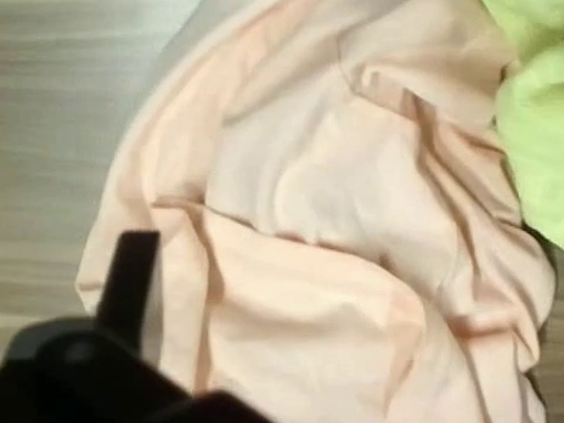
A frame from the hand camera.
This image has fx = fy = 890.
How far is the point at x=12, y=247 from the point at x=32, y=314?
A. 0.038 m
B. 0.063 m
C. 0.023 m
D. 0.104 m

A. 0.038 m

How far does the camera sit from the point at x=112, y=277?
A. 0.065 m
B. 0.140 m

B. 0.140 m

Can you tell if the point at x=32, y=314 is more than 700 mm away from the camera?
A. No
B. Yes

A. No

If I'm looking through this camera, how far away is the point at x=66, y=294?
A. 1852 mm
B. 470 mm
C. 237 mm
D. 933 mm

B. 470 mm

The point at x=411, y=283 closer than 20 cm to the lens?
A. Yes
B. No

B. No

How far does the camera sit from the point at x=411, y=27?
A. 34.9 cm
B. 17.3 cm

A. 34.9 cm

